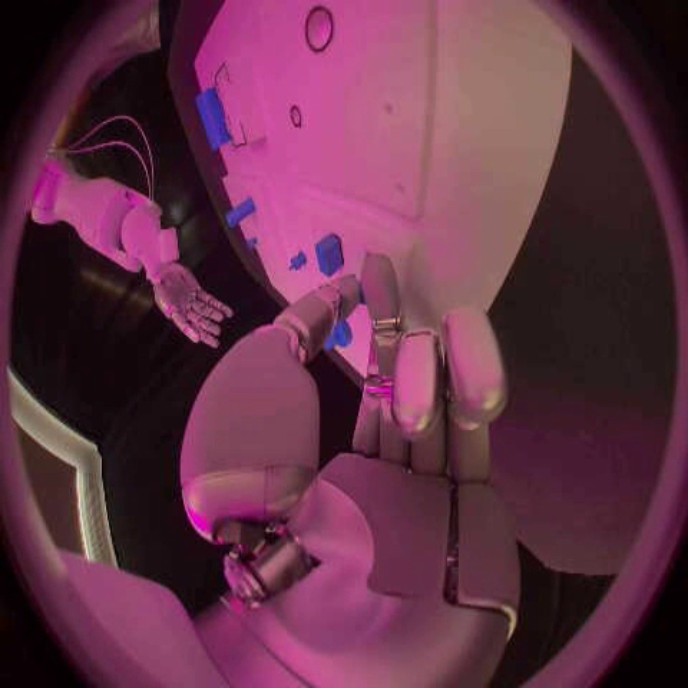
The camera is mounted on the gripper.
Q: Less than 0.051 metres between the lens and the spot at pixel x=422, y=306? Format: JSON
A: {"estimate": false}
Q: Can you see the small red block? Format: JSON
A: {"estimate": false}
Q: Find a blue block and give the pixel. Format: JSON
A: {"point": [331, 254]}
